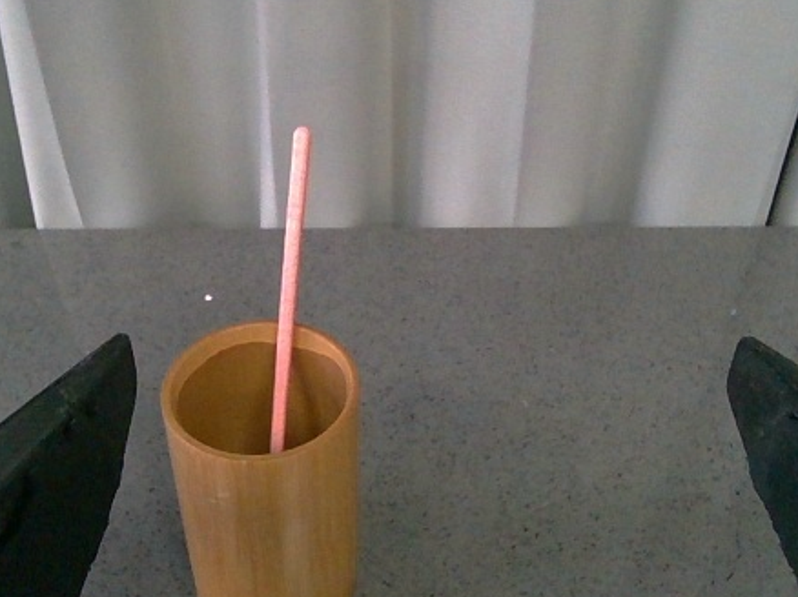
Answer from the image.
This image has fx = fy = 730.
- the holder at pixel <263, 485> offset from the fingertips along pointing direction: 10.8 cm
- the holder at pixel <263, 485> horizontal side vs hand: left
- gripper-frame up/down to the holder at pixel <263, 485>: down by 16.6 cm
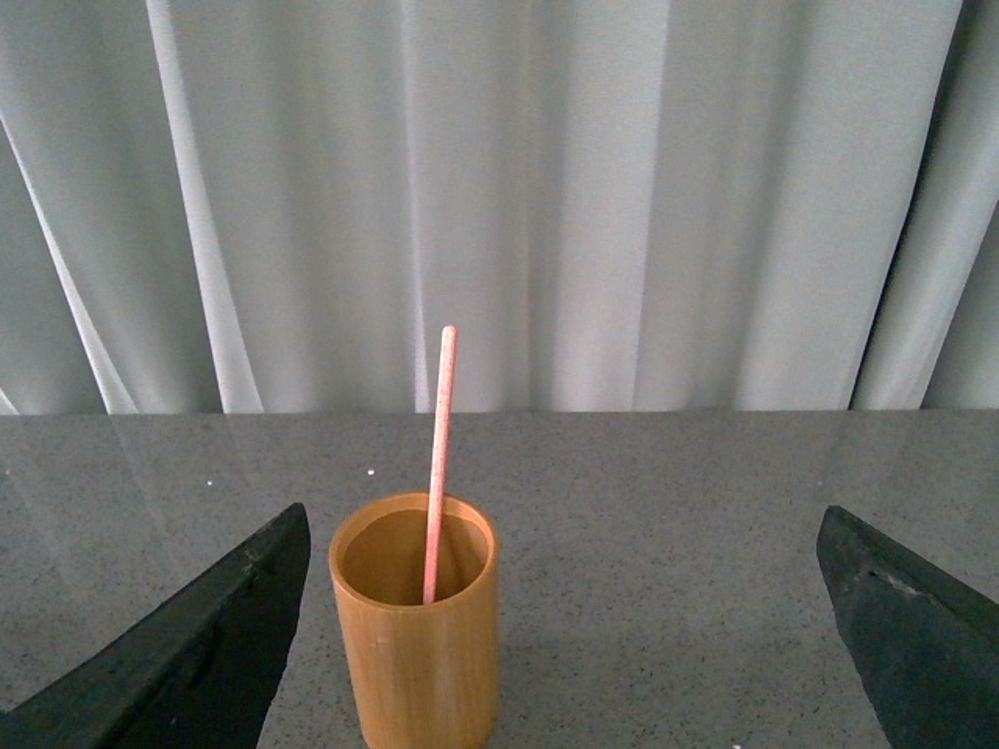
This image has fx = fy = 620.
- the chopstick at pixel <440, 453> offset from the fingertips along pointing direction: 18.8 cm
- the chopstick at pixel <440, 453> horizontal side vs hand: left
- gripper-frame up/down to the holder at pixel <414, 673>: down by 19.4 cm
